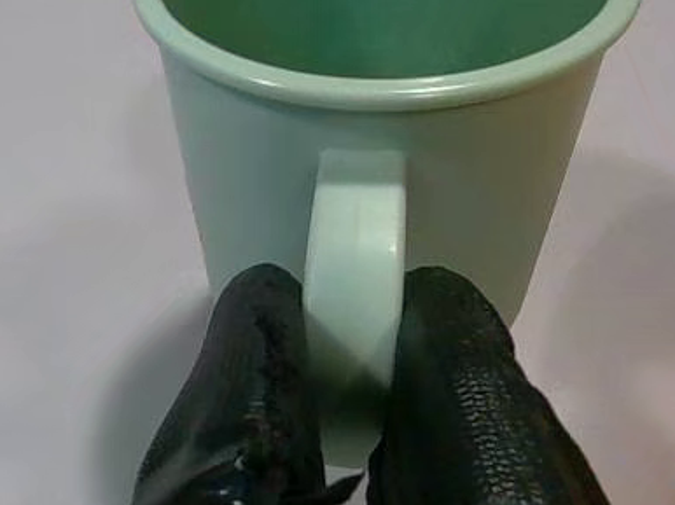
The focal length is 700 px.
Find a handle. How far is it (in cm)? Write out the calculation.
Pixel: (357, 222)
Edges: (342, 465), (361, 151)
Size in the image = sqrt((361 - 342)^2 + (465 - 151)^2) = 315 px
Real size: about 4.1 cm
Depth = focal length * real size / size in the image = 700 * 4.1 / 315 = 9.1 cm
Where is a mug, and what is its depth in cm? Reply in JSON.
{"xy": [385, 41], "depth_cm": 17.6}
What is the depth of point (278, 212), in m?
0.113
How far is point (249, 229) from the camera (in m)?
0.123
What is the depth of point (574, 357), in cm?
18.2
